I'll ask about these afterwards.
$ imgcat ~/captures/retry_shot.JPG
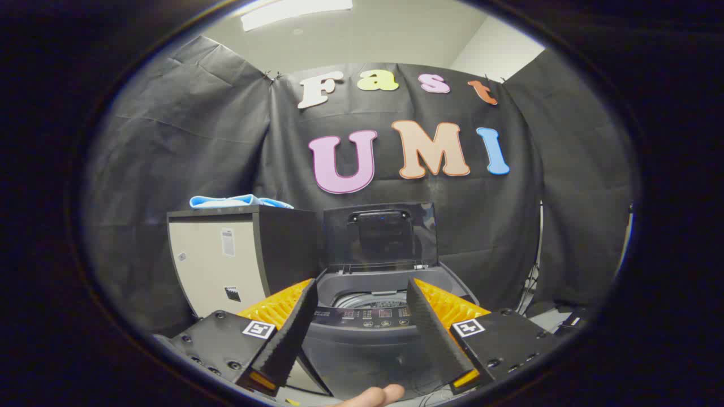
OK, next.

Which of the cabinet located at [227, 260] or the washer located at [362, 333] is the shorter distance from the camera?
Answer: The washer
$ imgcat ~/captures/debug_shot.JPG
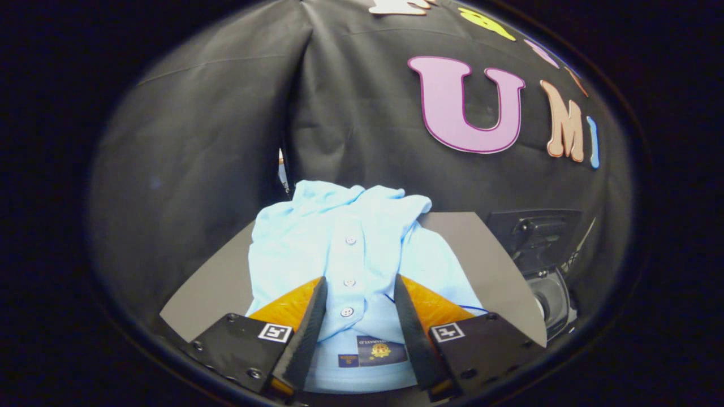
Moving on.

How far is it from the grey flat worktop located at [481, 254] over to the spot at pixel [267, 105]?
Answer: 0.471 meters
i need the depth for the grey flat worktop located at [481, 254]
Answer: 0.183 meters
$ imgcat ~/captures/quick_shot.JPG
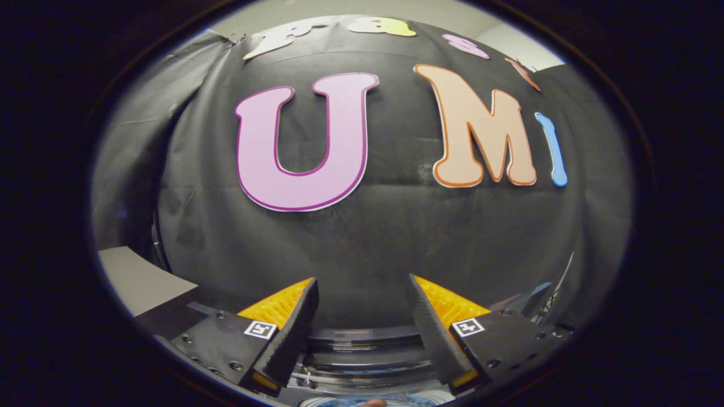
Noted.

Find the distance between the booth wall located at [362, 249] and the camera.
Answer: 0.324 meters
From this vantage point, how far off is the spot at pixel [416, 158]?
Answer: 0.296 meters
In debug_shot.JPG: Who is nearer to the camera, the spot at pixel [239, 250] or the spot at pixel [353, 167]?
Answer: The spot at pixel [239, 250]
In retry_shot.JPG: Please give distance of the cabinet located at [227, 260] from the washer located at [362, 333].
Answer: 0.309 meters
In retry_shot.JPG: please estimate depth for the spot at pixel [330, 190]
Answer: 0.815 meters
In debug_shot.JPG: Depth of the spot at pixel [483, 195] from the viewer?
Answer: 0.477 meters
